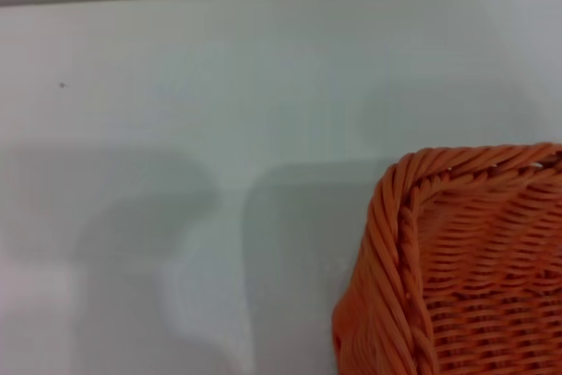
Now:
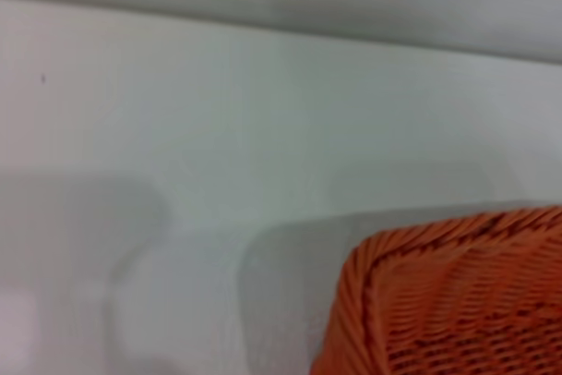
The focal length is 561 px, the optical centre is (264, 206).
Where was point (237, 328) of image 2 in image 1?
[296, 315]
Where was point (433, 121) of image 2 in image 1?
[473, 65]
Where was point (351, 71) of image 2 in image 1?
[379, 25]
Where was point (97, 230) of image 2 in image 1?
[143, 237]
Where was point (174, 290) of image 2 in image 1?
[228, 286]
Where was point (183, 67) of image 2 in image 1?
[203, 53]
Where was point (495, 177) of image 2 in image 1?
[546, 116]
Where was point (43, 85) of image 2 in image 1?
[67, 96]
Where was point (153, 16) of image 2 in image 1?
[165, 2]
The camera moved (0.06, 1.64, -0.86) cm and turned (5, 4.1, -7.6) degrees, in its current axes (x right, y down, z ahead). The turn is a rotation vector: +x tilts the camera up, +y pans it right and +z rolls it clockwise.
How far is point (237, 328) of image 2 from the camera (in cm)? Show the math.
Same point in image 1: (296, 315)
Lens distortion: small
With the camera's turn undone = (296, 315) rotated by (-5, -4.1, 7.6) degrees = (238, 367)
Disparity in y = 367 - 328 = 39 px
Pixels from centre = 367 - 206 = 161 px
Depth = (focal length * move down - pixels from centre * move ahead) / disparity = (561 * 1.64 - 161 * (-0.86)) / 39 = (920.04 - (-138.46)) / 39 = 1058.5 / 39 = 27.1 cm
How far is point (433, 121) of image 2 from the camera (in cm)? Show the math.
Same point in image 1: (473, 65)
Lens distortion: small
With the camera's turn undone = (473, 65) rotated by (-5, -4.1, 7.6) degrees = (438, 144)
Disparity in y = 144 - 121 = 23 px
Pixels from centre = 144 - 206 = -62 px
Depth = (focal length * move down - pixels from centre * move ahead) / disparity = (561 * 1.64 - (-62) * (-0.86)) / 23 = (920.04 - 53.32) / 23 = 866.72 / 23 = 37.7 cm
